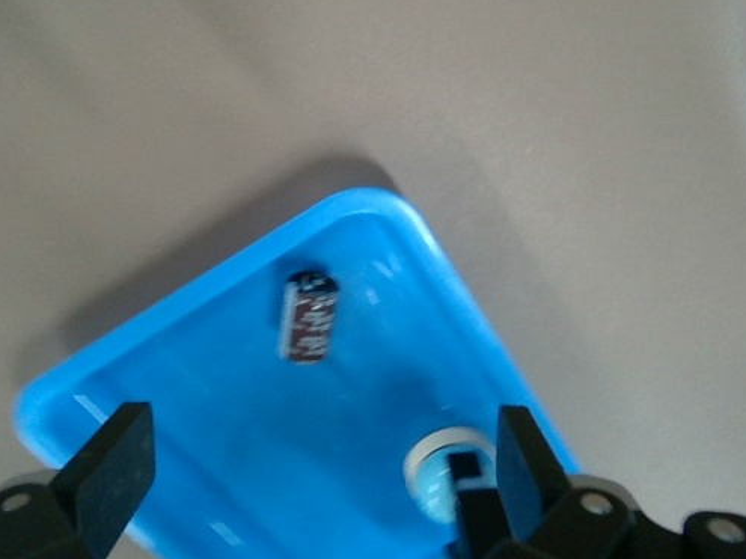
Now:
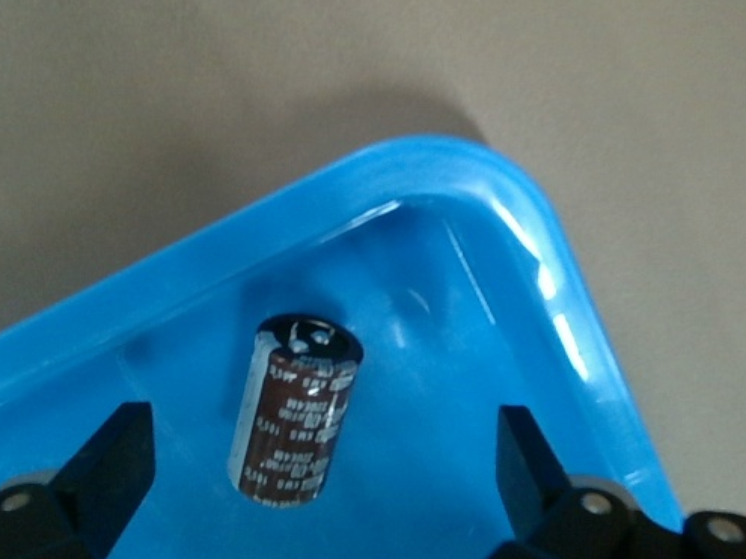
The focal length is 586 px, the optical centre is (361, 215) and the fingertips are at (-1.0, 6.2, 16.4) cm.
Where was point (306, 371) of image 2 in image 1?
[313, 298]
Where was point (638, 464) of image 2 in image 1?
[498, 358]
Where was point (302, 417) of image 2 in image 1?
[313, 320]
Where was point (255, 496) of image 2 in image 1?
[292, 360]
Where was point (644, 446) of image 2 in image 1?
[500, 345]
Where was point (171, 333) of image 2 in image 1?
[241, 289]
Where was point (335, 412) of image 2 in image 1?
[329, 316]
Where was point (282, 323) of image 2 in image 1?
[298, 276]
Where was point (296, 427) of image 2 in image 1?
[310, 325]
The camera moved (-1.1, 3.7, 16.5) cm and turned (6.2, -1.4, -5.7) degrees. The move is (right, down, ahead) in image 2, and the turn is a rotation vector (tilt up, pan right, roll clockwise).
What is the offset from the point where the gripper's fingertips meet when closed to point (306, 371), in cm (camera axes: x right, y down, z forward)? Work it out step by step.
In image 1: (313, 298)
Lens distortion: small, but the shift is too small to rely on once the turn is undone
Estimated depth ≈ 14.9 cm
Right of the camera = (x - centre x) · depth / focal length = (306 - 361) · 14.9 / 586 = -1.4 cm
Down from the camera = (y - centre y) · depth / focal length = (371 - 215) · 14.9 / 586 = 4.0 cm
From the fingertips = (right, down, depth) - fingertips = (-1.4, 4.0, 14.9) - (-1.0, 6.2, 16.4) = (-0.4, -2.2, -1.5) cm
Would closing now pinch that exact spot? no
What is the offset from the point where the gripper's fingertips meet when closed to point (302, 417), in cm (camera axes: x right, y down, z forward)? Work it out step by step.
In image 1: (313, 320)
Lens distortion: small, but the shift is too small to rely on once the turn is undone
Estimated depth ≈ 15.2 cm
Right of the camera = (x - centre x) · depth / focal length = (302 - 361) · 15.2 / 586 = -1.5 cm
Down from the camera = (y - centre y) · depth / focal length = (417 - 215) · 15.2 / 586 = 5.2 cm
From the fingertips = (right, down, depth) - fingertips = (-1.5, 5.2, 15.2) - (-1.0, 6.2, 16.4) = (-0.5, -1.0, -1.2) cm
Would closing now pinch that exact spot? maybe
